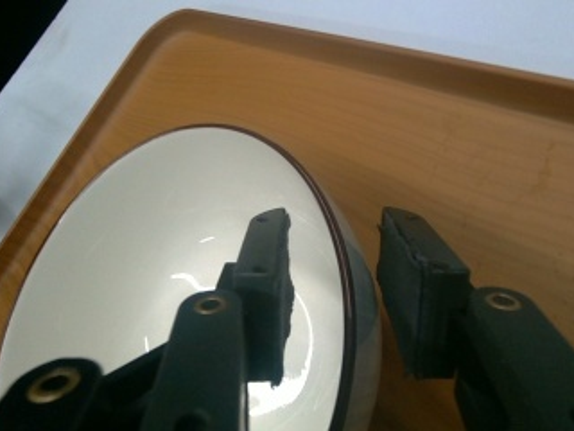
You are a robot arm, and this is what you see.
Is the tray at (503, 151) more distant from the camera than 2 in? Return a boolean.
True
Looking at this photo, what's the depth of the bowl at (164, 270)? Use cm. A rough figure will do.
14
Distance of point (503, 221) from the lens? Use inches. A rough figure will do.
5
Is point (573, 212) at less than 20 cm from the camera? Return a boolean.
True
